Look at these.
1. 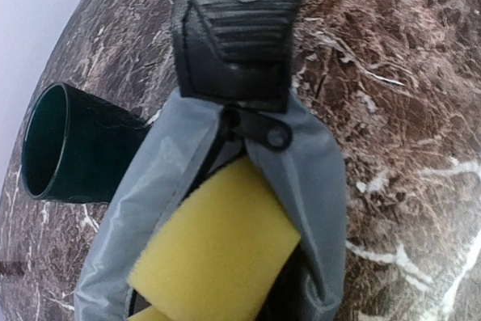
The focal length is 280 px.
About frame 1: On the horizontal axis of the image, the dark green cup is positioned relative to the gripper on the left.
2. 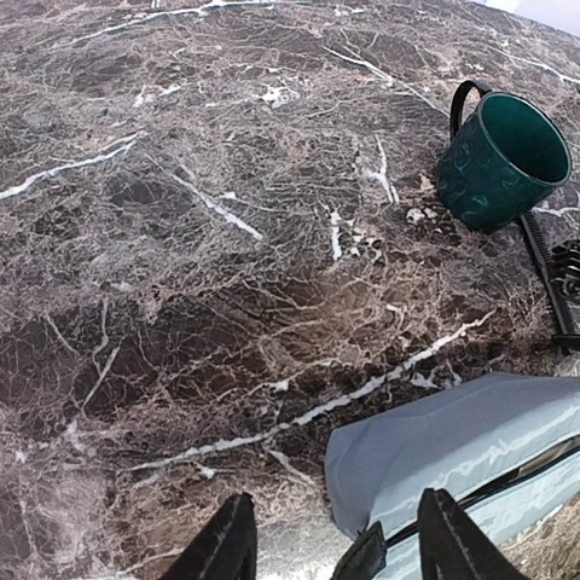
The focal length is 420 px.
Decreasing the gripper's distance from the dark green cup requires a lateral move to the right.
